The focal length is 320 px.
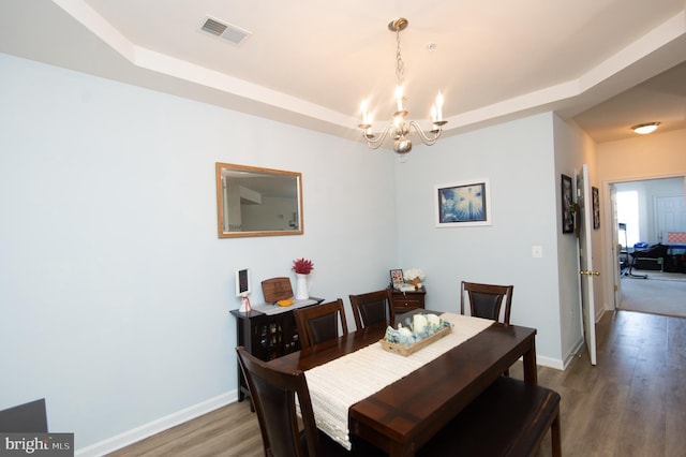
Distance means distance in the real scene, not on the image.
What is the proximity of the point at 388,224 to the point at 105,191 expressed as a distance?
9.80 ft

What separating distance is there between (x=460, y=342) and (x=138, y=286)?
7.08 ft

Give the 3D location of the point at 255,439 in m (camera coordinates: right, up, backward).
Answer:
(-0.59, -1.43, -2.20)

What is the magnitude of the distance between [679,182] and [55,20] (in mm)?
12860

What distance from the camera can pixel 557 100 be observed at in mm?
2828

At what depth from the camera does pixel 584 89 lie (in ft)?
8.66

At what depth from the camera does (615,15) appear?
74.4 inches

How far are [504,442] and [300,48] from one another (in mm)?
2457

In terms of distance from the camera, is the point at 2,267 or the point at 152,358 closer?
the point at 2,267

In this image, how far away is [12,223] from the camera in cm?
183

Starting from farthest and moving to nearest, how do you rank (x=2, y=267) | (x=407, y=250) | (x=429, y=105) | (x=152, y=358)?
1. (x=407, y=250)
2. (x=429, y=105)
3. (x=152, y=358)
4. (x=2, y=267)

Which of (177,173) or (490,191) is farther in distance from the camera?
(490,191)

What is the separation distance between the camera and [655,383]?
2764mm

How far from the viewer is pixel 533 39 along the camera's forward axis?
2.11m

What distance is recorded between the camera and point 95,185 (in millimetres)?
2104

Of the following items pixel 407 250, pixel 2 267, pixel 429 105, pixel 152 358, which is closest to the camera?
pixel 2 267

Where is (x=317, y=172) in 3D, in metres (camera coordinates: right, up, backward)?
(-0.26, 0.59, -3.40)

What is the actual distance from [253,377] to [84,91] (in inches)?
83.6

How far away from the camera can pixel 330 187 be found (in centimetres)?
352

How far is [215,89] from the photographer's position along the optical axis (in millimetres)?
2414

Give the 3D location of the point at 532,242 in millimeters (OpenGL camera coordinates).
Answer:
(1886, -144, -3236)

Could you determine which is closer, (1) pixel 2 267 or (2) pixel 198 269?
(1) pixel 2 267

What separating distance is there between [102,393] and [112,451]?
385 millimetres
